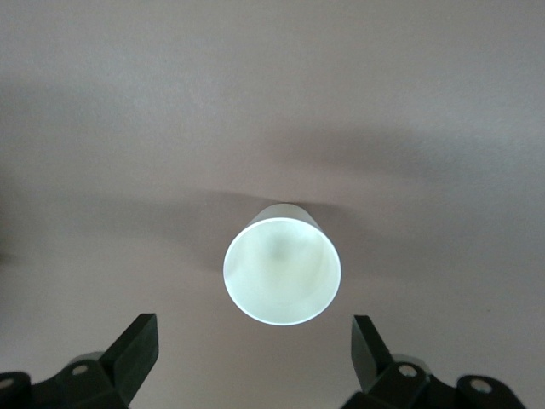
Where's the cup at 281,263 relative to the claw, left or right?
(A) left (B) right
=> B
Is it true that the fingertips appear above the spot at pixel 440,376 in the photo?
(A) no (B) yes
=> B
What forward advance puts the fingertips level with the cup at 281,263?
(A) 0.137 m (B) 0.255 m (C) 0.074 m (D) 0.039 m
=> A
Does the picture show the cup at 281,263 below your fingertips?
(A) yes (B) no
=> B
